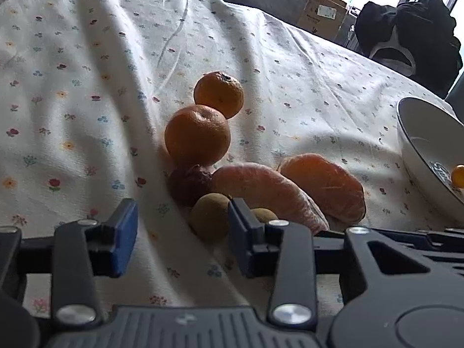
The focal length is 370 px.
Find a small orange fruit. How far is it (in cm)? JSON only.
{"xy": [219, 91], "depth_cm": 27.8}
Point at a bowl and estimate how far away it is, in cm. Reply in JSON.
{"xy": [435, 143], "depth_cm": 38.1}
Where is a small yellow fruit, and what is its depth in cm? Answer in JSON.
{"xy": [459, 176], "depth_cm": 32.1}
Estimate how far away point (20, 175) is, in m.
0.192
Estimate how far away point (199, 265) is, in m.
0.184
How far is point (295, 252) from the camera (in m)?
0.083
